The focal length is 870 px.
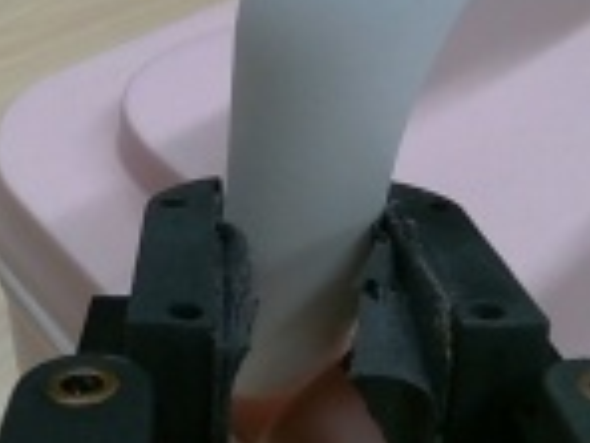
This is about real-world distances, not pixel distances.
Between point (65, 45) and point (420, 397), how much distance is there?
0.35 meters

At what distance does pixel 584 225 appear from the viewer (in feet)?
0.43

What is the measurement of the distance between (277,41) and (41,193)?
62mm

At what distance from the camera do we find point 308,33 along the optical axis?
0.269 feet

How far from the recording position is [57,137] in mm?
142

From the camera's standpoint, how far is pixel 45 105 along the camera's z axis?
149mm

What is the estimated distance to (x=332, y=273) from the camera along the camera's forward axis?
96 millimetres

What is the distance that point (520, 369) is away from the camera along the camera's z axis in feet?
0.25

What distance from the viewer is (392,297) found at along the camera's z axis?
0.09 metres

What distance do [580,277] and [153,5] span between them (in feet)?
1.11

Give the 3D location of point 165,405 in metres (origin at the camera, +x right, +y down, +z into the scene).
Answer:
(-0.012, 0.016, 0.076)

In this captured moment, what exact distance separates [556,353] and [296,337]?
0.100 ft

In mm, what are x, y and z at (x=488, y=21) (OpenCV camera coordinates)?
(39, -41, 181)

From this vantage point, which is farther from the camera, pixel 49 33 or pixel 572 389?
pixel 49 33

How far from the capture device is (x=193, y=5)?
0.43 meters

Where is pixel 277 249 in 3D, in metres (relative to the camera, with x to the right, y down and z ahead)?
(-0.002, 0.003, 0.093)

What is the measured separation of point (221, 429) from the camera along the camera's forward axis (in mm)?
78

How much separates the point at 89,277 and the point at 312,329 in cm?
3.3
